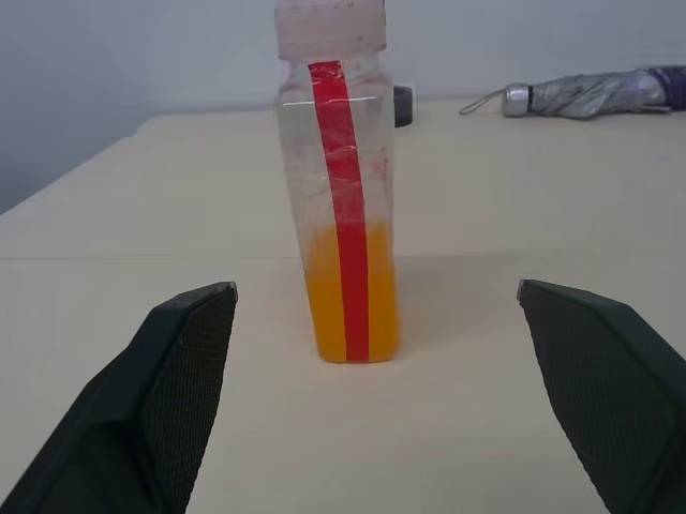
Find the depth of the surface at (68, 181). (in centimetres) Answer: 47.1
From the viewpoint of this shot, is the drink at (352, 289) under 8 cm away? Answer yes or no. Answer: No.
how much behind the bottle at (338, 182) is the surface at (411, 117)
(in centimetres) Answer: 34.8
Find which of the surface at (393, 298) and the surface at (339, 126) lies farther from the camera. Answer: surface at (393, 298)
